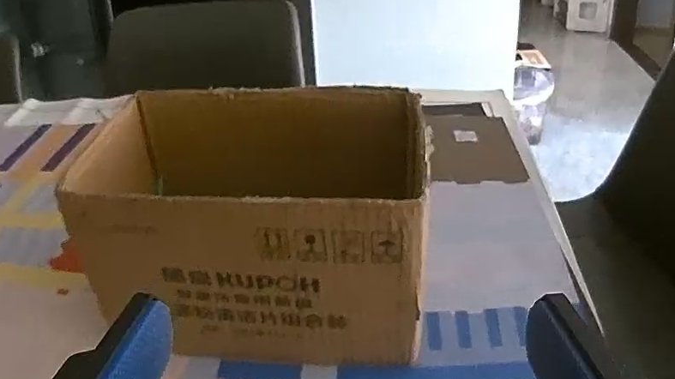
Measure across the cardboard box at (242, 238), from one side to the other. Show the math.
True span ≈ 20.2 cm
Edge pixels: (242, 91), (242, 357)
Apparent span = 357 - 91 = 266 px
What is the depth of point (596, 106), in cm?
238.6
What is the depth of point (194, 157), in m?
0.439
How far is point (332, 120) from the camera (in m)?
0.412
